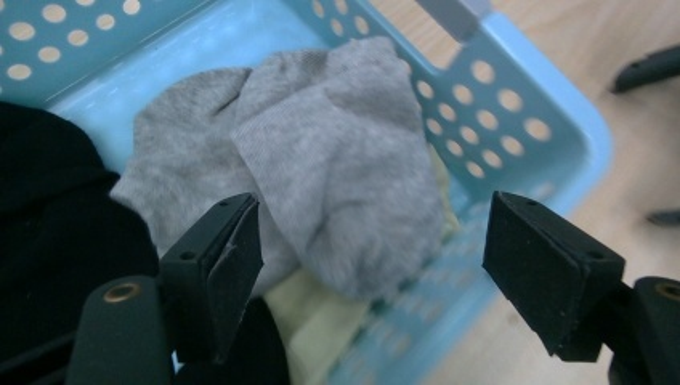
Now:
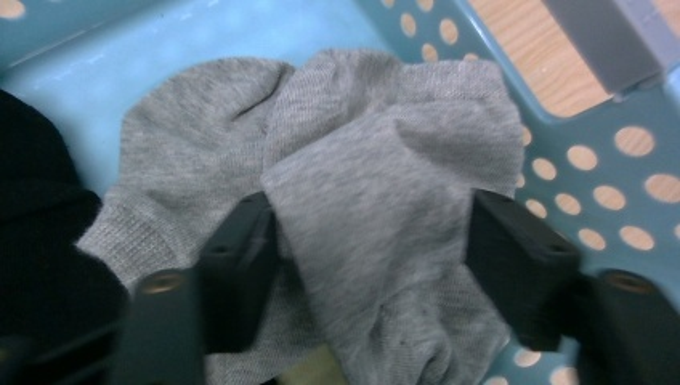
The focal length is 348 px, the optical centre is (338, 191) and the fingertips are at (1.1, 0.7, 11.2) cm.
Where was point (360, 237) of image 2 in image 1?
[301, 163]
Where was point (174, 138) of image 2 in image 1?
[171, 128]
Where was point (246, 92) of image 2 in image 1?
[222, 92]
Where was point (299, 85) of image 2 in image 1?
[256, 77]
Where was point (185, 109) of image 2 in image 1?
[178, 111]
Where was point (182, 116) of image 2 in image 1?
[176, 115]
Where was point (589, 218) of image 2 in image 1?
[484, 142]
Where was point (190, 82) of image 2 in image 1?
[180, 91]
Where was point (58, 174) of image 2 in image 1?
[91, 162]
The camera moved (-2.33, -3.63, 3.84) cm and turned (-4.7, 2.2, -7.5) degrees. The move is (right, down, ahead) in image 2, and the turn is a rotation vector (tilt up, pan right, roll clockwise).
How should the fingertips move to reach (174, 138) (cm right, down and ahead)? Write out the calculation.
Match in image 1: (171, 128)
Lens distortion: small
With the camera's turn undone = (171, 128) rotated by (4.7, -2.2, 7.5) degrees = (163, 73)
Disparity in y = 73 - 138 = -65 px
Pixels from centre = 73 - 191 = -118 px
Depth = (focal length * move down - pixels from centre * move ahead) / disparity = (348 * (-3.63) - (-118) * 3.84) / (-65) = (-1263.24 - (-453.12)) / (-65) = -810.12 / (-65) = 12.5 cm
Right of the camera = (x - centre x) * depth / focal length = (174 - 338) * 12.5 / 348 = -5.9 cm
Down from the camera = (y - centre y) * depth / focal length = (138 - 191) * 12.5 / 348 = -1.9 cm
Offset = (right, down, depth) - fingertips = (-5.9, -1.9, 12.5) - (1.1, 0.7, 11.2) = (-7.0, -2.6, 1.3) cm
Between the fingers? no
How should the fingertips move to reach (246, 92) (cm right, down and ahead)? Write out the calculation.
Match in image 1: (222, 92)
Lens distortion: small
With the camera's turn undone = (222, 92) rotated by (4.7, -2.2, 7.5) degrees = (220, 43)
Disparity in y = 43 - 92 = -49 px
Pixels from centre = 43 - 191 = -148 px
Depth = (focal length * move down - pixels from centre * move ahead) / disparity = (348 * (-3.63) - (-148) * 3.84) / (-49) = (-1263.24 - (-568.32)) / (-49) = -694.92 / (-49) = 14.2 cm
Right of the camera = (x - centre x) * depth / focal length = (246 - 338) * 14.2 / 348 = -3.8 cm
Down from the camera = (y - centre y) * depth / focal length = (92 - 191) * 14.2 / 348 = -4.0 cm
Offset = (right, down, depth) - fingertips = (-3.8, -4.0, 14.2) - (1.1, 0.7, 11.2) = (-4.9, -4.7, 3.0) cm
Between the fingers? no
